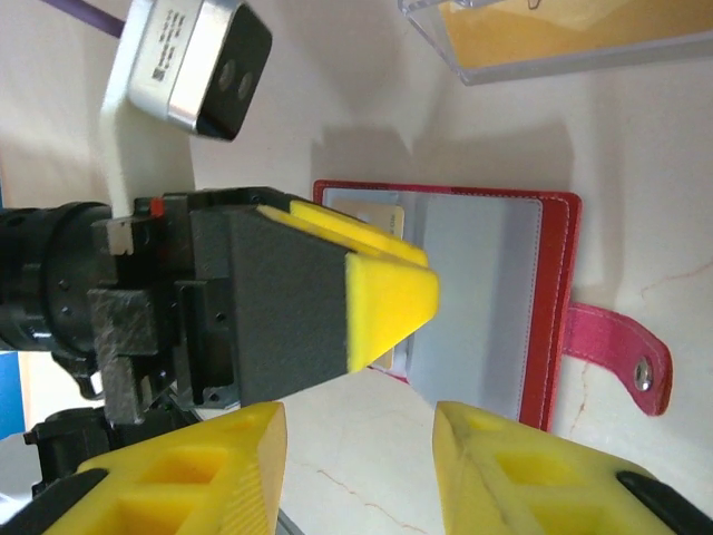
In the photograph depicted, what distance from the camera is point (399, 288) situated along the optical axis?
0.131 m

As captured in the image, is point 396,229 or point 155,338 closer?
point 155,338

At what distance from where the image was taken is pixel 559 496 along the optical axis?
0.058 meters

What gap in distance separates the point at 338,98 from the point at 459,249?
0.400ft

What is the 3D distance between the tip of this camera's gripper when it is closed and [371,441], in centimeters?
18.2

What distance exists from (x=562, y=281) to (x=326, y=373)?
3.82 inches

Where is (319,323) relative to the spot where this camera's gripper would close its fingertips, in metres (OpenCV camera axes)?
(-0.011, -0.018, 0.029)

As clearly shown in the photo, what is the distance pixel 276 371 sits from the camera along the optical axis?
126 millimetres

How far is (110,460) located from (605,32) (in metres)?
0.178

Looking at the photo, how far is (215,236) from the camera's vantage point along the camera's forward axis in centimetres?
12.4

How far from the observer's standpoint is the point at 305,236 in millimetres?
119

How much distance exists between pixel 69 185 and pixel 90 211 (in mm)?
575

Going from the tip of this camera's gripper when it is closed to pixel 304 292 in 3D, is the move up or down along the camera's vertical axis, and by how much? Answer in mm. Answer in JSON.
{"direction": "up", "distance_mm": 27}

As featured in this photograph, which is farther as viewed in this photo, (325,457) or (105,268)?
(325,457)

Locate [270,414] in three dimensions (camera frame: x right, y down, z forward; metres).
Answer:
(-0.016, 0.028, 0.083)

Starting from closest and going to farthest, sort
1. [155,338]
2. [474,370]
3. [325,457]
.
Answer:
[155,338] → [474,370] → [325,457]

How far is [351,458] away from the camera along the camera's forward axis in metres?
0.278

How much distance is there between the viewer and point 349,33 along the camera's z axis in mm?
243

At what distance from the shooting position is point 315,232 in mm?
129

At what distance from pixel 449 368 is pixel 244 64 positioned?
0.504 ft

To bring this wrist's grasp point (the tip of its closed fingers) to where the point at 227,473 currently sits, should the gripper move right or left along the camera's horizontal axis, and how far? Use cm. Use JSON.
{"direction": "left", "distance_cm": 2.0}

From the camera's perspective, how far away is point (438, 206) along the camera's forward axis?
204mm

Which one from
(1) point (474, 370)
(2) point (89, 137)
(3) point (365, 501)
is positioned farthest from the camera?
(2) point (89, 137)

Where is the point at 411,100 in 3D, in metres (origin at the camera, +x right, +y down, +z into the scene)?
(0.028, -0.082, 0.215)

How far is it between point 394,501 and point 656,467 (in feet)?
0.479

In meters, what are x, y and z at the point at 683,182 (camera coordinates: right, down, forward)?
(0.104, -0.027, 0.136)

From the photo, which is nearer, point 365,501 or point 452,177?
point 452,177
